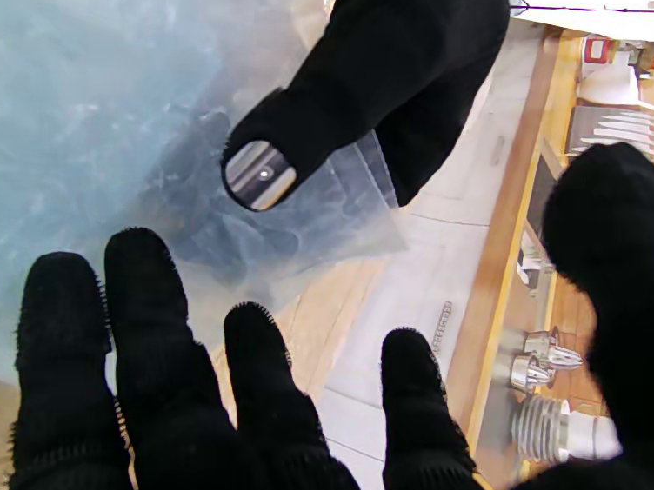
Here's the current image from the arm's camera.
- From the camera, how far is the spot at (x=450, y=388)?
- 49.9 centimetres
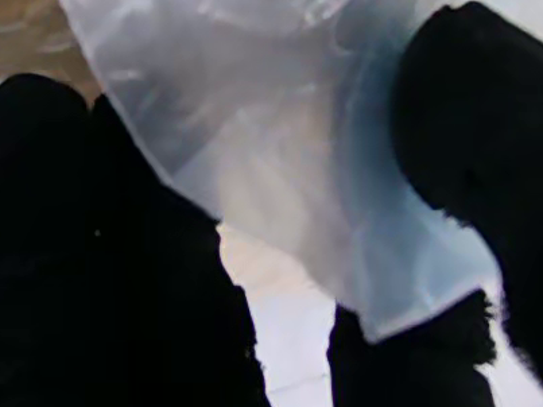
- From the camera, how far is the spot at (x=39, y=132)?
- 9.2 centimetres
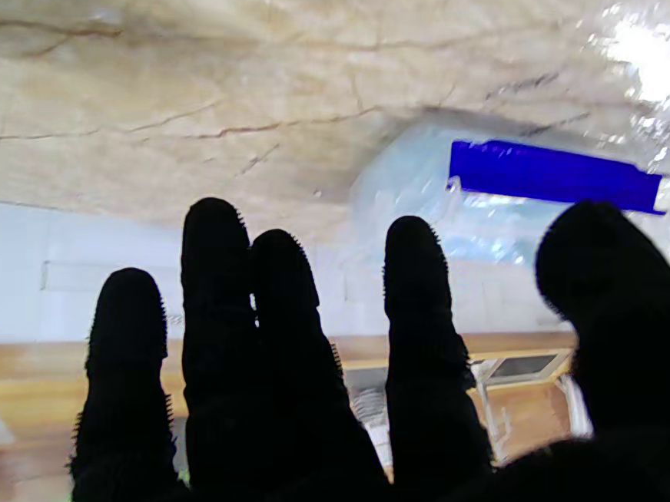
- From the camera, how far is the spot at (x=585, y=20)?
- 17.0 centimetres
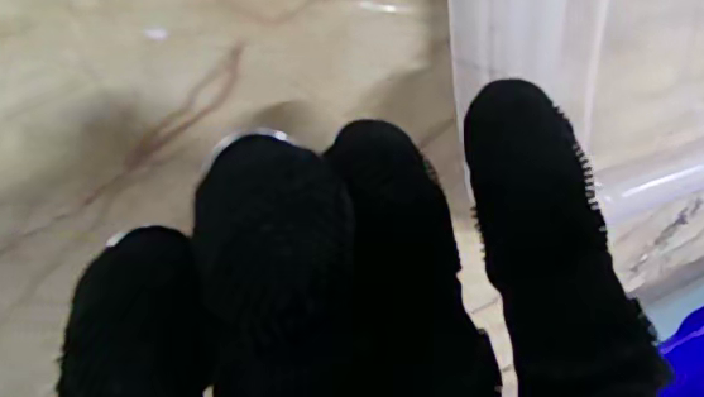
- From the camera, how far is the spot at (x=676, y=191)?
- 18.1 centimetres
